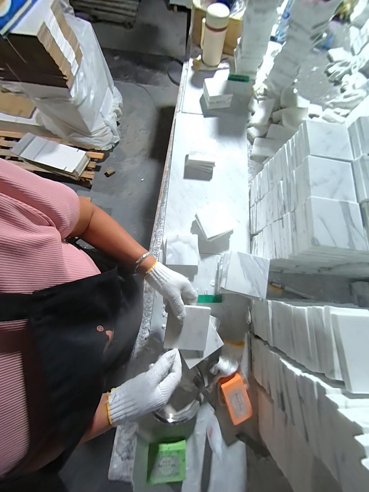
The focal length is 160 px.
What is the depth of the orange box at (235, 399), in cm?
40.4
